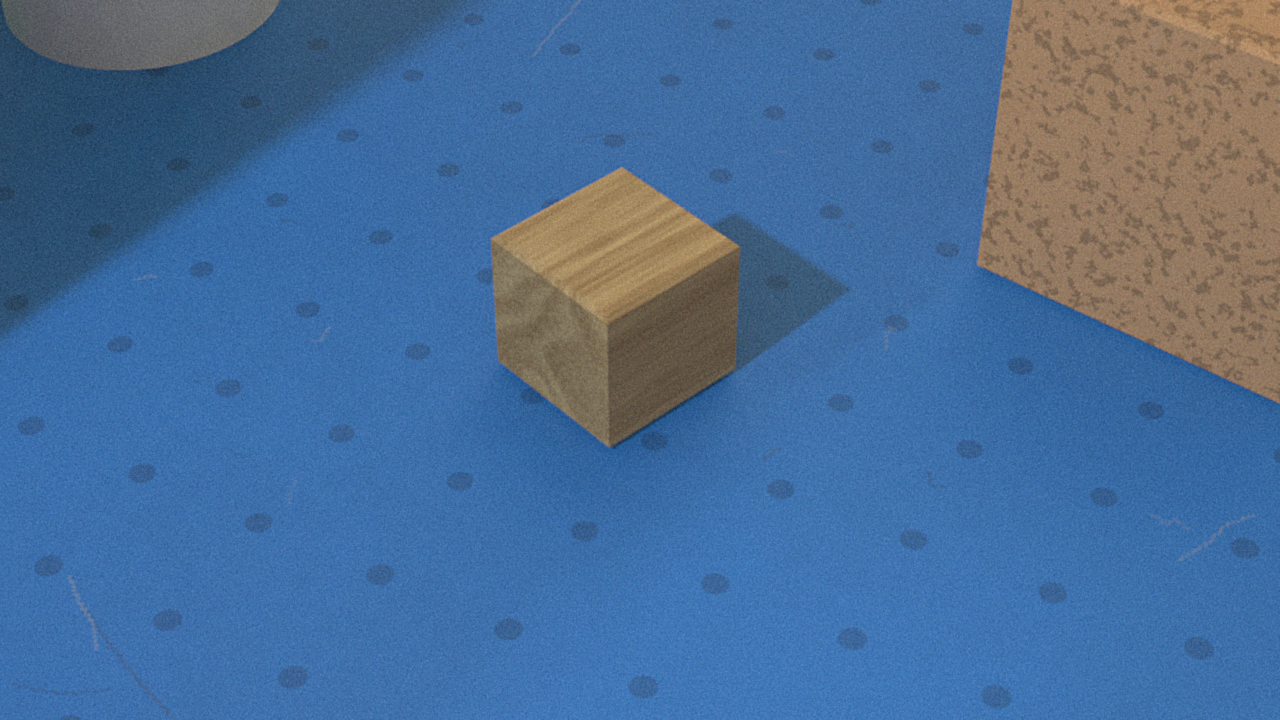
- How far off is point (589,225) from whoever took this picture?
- around 32 cm
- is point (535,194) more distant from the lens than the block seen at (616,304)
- yes
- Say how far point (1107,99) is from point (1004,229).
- around 3 cm
